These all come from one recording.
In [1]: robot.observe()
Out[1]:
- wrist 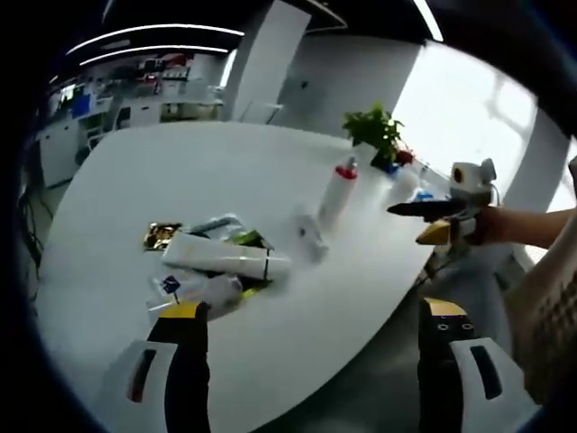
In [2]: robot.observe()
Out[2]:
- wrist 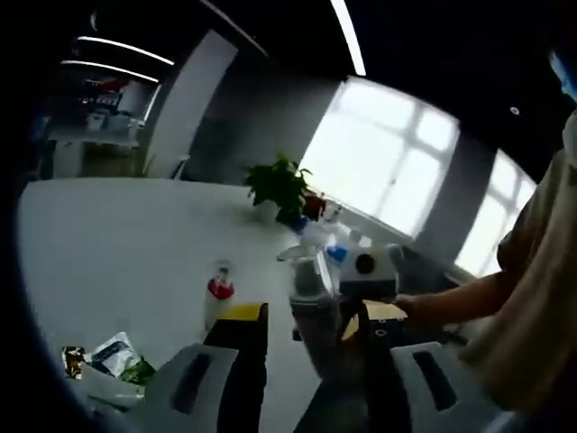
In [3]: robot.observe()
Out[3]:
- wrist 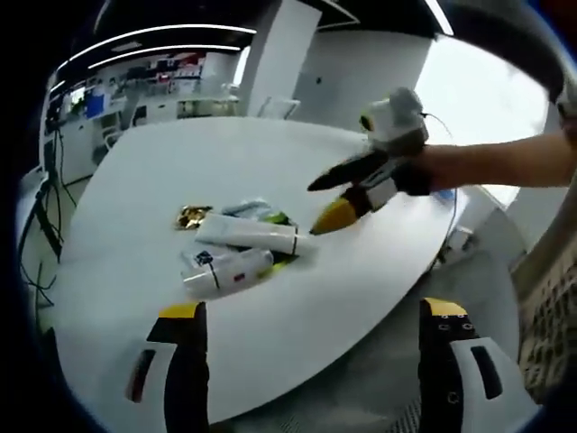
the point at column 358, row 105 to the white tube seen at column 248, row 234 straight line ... 2.94 metres
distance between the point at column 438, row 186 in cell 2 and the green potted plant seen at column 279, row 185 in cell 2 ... 1.97 metres
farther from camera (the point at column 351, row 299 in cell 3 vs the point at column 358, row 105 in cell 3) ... The point at column 358, row 105 in cell 3
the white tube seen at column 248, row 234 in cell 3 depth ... 0.27 metres
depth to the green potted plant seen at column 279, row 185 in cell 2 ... 0.98 metres
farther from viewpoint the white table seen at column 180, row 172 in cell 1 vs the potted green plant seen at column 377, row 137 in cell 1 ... The potted green plant
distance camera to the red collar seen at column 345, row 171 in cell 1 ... 0.35 metres
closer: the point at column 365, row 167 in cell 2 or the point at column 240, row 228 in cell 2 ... The point at column 240, row 228 in cell 2
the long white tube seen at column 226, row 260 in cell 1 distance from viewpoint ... 0.24 metres
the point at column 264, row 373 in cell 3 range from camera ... 0.15 metres
